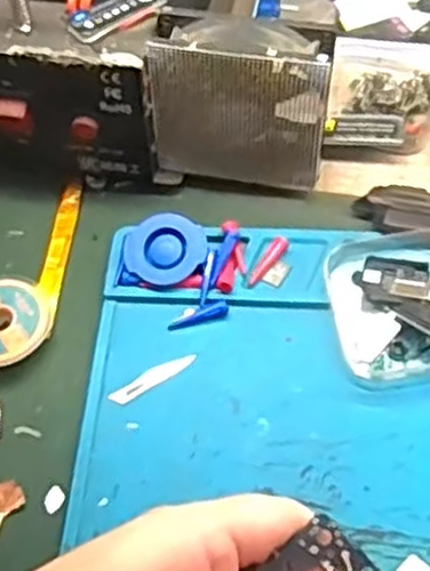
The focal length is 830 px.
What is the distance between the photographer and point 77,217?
412 millimetres

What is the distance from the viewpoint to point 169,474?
1.113 feet

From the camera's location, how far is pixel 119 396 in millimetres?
356

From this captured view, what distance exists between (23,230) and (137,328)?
0.087 metres

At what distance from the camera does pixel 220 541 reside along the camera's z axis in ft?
0.839

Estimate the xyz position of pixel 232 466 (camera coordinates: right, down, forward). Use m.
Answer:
(0.007, 0.072, 0.340)

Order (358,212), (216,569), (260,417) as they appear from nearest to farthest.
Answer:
(216,569) → (260,417) → (358,212)

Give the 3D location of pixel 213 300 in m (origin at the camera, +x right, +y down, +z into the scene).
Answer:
(-0.001, 0.006, 0.376)

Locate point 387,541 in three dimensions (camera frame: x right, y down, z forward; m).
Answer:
(0.064, 0.095, 0.320)

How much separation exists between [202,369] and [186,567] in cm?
12.2

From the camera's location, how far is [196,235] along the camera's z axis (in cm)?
38.4

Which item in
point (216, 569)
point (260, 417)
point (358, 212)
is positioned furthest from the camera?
point (358, 212)

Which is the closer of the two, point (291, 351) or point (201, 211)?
point (291, 351)

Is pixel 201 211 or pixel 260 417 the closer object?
pixel 260 417

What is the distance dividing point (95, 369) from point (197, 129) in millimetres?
123

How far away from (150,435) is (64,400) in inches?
1.63

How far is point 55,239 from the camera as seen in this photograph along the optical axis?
1.331 feet

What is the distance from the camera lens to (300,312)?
37.4cm

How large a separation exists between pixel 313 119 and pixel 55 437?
183 millimetres

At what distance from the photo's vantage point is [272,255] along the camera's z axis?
1.271ft

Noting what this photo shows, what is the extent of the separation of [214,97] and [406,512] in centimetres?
19.1

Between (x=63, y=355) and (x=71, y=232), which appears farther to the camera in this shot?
(x=71, y=232)

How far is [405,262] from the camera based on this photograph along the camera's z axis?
37.4 centimetres
